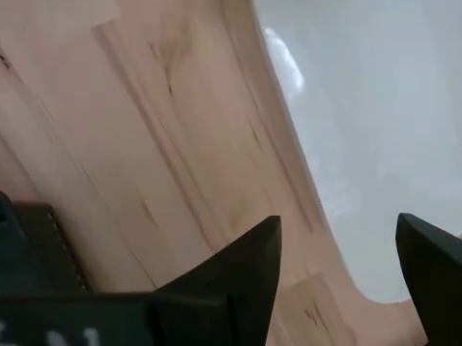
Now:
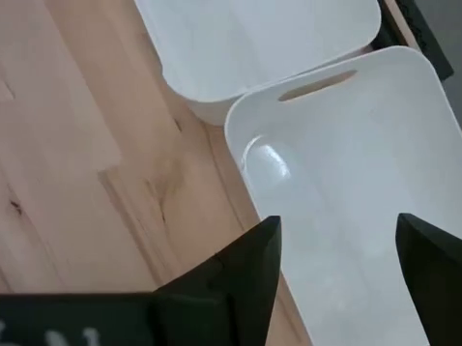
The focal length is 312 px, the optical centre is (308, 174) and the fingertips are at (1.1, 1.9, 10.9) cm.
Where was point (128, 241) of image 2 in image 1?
[132, 111]
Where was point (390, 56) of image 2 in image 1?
out of view
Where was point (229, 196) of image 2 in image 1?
[243, 71]
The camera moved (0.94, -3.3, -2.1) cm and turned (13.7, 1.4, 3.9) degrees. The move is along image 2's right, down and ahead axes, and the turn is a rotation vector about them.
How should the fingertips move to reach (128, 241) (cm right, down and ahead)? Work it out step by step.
Same point in image 1: (132, 111)
Lens distortion: small
With the camera's turn undone = (132, 111) rotated by (-13.7, -1.4, -3.9) degrees = (123, 198)
Disparity in y = 198 - 241 = -43 px
Pixels from centre = 198 - 174 = 24 px
Depth = (focal length × move down - pixels from centre × move ahead) / disparity = (312 × (-3.3) - 24 × (-2.1)) / (-43) = (-1029.6 - (-50.4)) / (-43) = -979.2 / (-43) = 22.8 cm
Right of the camera = (x - centre x) × depth / focal length = (128 - 308) × 22.8 / 312 = -13.2 cm
Down from the camera = (y - centre y) × depth / focal length = (241 - 174) × 22.8 / 312 = 4.9 cm
Offset = (right, down, depth) - fingertips = (-13.2, 4.9, 22.8) - (1.1, 1.9, 10.9) = (-14.3, 3.0, 11.9) cm
Would the fingertips close on that exact spot? no
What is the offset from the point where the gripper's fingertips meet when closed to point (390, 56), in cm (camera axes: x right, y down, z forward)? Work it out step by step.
Same point in image 1: out of view, so can't triangulate
Estimated depth ≈ 20.8 cm
Right of the camera = (x - centre x) × depth / focal length = (390 - 308) × 20.8 / 312 = 5.5 cm
Down from the camera = (y - centre y) × depth / focal length = (56 - 174) × 20.8 / 312 = -7.9 cm
Offset = (right, down, depth) - fingertips = (5.5, -7.9, 20.8) - (1.1, 1.9, 10.9) = (4.4, -9.8, 9.9) cm
Would the fingertips close on that exact spot? no
